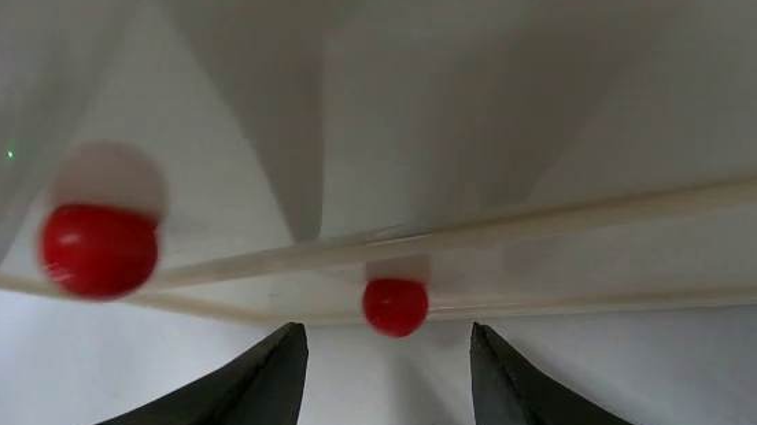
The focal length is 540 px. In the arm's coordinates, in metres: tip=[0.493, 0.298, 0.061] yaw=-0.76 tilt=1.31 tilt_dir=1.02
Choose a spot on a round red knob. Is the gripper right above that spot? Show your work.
Round red knob: at (98, 250)
Where the gripper would land: (387, 337)
Gap right in the image ≈ 0.004 m
Gap up in the image ≈ -0.001 m
Image right, in the arm's axes = (cos(yaw), sin(yaw)) = (cos(-0.76), sin(-0.76)) = (0.725, -0.689)
Image up, in the arm's axes = (-sin(yaw), cos(yaw)) = (0.689, 0.725)
Move = gap right × image right + gap up × image up = 0.004 × (0.725, -0.689) + (-0.001) × (0.689, 0.725) = (0.002, -0.003) m
Target = tip + move = (0.493, 0.298) + (0.002, -0.003) = (0.495, 0.295) m
Distance to move = √(0.002² + (-0.003)²) = 0.004 m
Lined up (within 0.02 m)? 0.004 < 0.02, so yes
